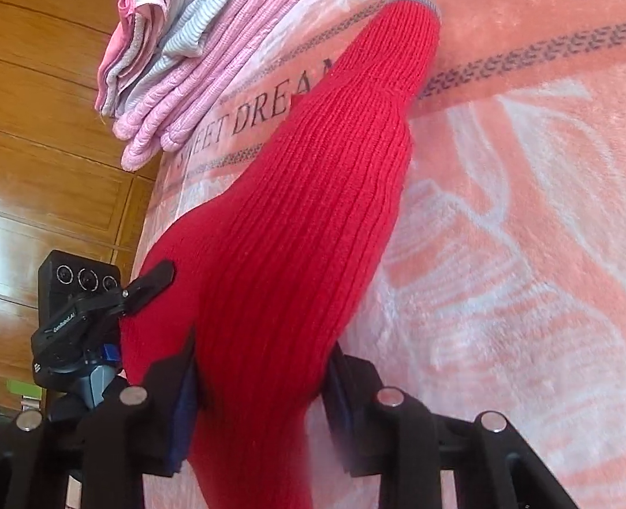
Query: depth of the spot at pixel (317, 289)
(a) 149 mm
(b) 62 mm
(c) 96 mm
Result: (c)
Query: I'd like to know which is nearer the camera: the spot at pixel (340, 398) or the spot at pixel (243, 101).
(a) the spot at pixel (340, 398)
(b) the spot at pixel (243, 101)
Result: (a)
Query: What's nearer the camera in this picture, the spot at pixel (168, 468) or the spot at pixel (320, 312)?
(a) the spot at pixel (320, 312)
(b) the spot at pixel (168, 468)
Result: (b)
Query: Check the photo: how much farther is the spot at pixel (186, 195) than the spot at pixel (547, 256)?
(a) 353 mm
(b) 560 mm
Result: (a)
Query: How far is the spot at pixel (547, 256) located from the spot at pixel (320, 312)?
(a) 195 mm
(b) 95 mm
Result: (b)
Query: What is the true 3D distance from the spot at pixel (186, 195) to the spot at pixel (243, 101)?
(a) 258 mm
(b) 158 mm
Result: (b)
